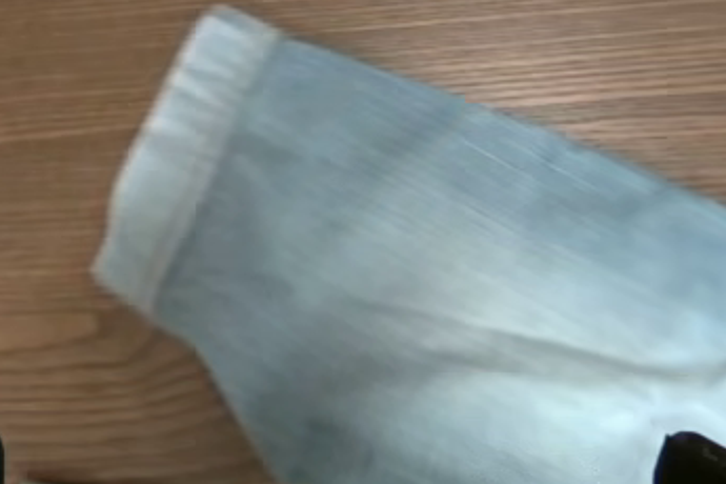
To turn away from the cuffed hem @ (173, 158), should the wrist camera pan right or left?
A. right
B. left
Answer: A.
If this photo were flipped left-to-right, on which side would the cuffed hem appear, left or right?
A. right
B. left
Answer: A.
